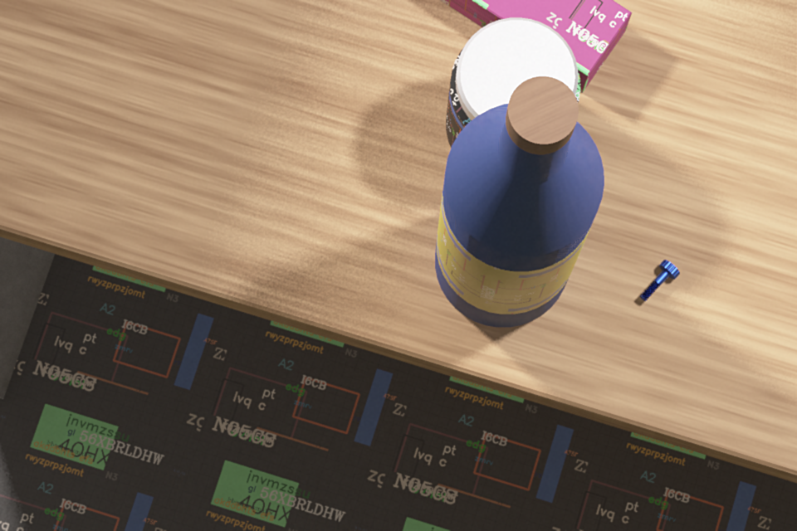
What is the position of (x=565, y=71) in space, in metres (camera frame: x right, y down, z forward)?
(0.087, -0.101, 1.103)

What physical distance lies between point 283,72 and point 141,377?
0.92 meters

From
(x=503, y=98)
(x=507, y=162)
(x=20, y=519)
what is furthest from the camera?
(x=20, y=519)

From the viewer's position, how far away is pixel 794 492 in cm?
206.4

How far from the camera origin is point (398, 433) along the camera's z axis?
2073 millimetres

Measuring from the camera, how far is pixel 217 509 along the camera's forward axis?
205.6cm

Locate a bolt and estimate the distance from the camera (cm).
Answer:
[661,278], 117.5 cm

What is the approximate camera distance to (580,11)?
3.872 feet

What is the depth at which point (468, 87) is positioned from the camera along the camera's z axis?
1101 millimetres

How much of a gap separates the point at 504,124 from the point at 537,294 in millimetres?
193

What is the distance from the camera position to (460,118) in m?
1.12

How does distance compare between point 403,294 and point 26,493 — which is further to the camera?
point 26,493

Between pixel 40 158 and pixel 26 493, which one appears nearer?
pixel 40 158

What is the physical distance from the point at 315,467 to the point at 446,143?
912 millimetres

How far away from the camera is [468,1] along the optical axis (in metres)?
1.19

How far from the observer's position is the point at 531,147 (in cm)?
89.6

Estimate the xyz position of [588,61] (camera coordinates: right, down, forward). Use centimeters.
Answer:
(10.6, -11.3, 117.4)

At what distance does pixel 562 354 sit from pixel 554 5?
19.5 centimetres
